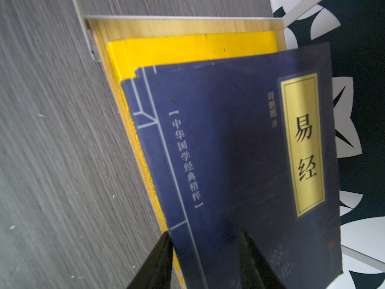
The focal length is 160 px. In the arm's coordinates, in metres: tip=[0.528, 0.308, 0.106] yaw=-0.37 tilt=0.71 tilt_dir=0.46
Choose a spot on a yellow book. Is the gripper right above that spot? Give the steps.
Yellow book: pixel (199, 47)
Going straight down, the gripper lands at: (205, 238)
Error right in the picture ≈ 0.008 m, after correcting for the viewing angle (in raw pixels, the point is left of the landing spot)
Error up in the picture ≈ 0.120 m
Picture right, in the arm's axes = (cos(yaw), sin(yaw)) = (cos(-0.37), sin(-0.37)) = (0.932, -0.362)
Picture up, in the arm's axes = (-sin(yaw), cos(yaw)) = (0.362, 0.932)
Move = error right × picture right + error up × picture up = 0.008 × (0.932, -0.362) + 0.120 × (0.362, 0.932) = (0.051, 0.109) m
Target = tip + move = (0.528, 0.308) + (0.051, 0.109) = (0.579, 0.417) m
Distance to move = √(0.051² + 0.109²) = 0.120 m
Lined up (within 0.02 m)? 0.120 ≥ 0.02, so no
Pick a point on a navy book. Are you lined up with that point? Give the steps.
Navy book: pixel (224, 150)
Going straight down, the gripper lands at: (205, 238)
Error right in the picture ≈ 0.009 m
Error up in the picture ≈ 0.049 m
Picture right, in the arm's axes = (cos(yaw), sin(yaw)) = (cos(-0.37), sin(-0.37)) = (0.932, -0.362)
Picture up, in the arm's axes = (-sin(yaw), cos(yaw)) = (0.362, 0.932)
Move = error right × picture right + error up × picture up = 0.009 × (0.932, -0.362) + 0.049 × (0.362, 0.932) = (0.026, 0.042) m
Target = tip + move = (0.528, 0.308) + (0.026, 0.042) = (0.554, 0.350) m
Distance to move = √(0.026² + 0.042²) = 0.049 m
Lined up (within 0.02 m)? 0.049 ≥ 0.02, so no
